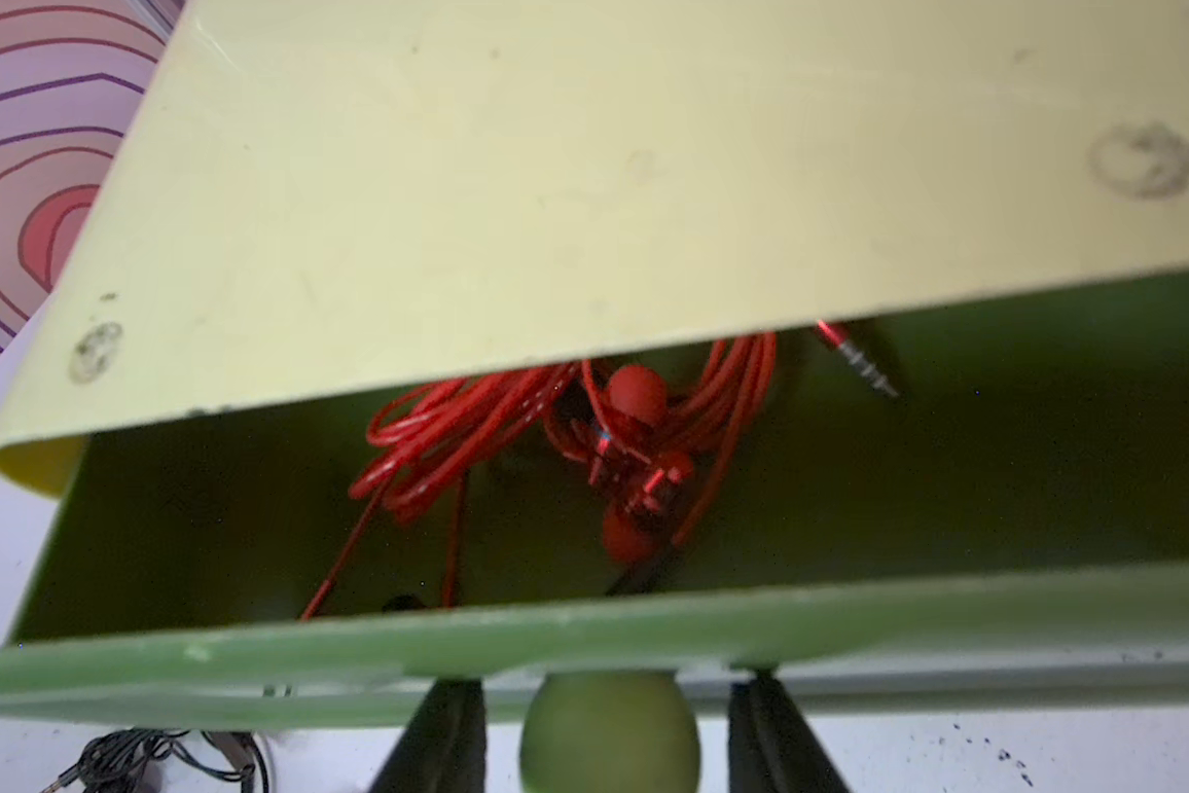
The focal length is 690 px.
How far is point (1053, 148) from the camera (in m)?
0.075
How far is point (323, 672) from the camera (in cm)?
7.5
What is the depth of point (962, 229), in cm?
7.3
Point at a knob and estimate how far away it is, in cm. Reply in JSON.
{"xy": [610, 778], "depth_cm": 8.2}
